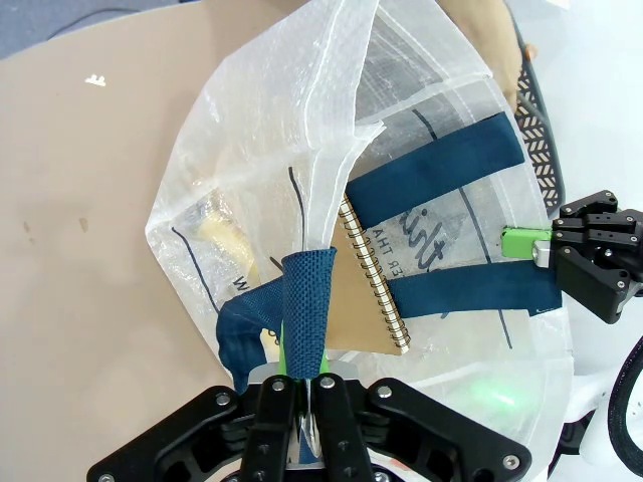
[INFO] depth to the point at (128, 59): 29 centimeters.
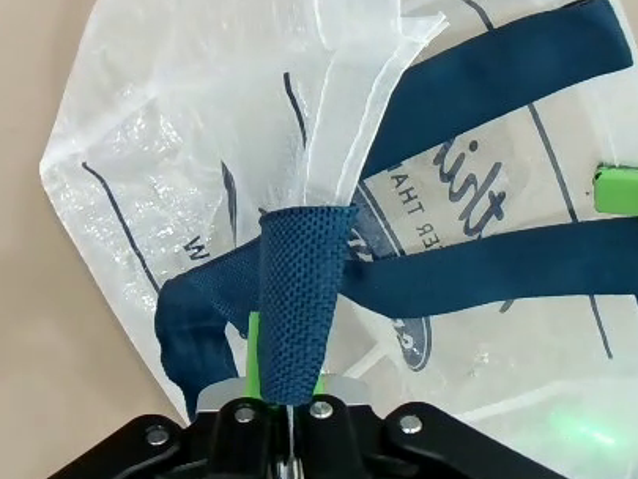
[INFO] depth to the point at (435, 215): 27 centimeters.
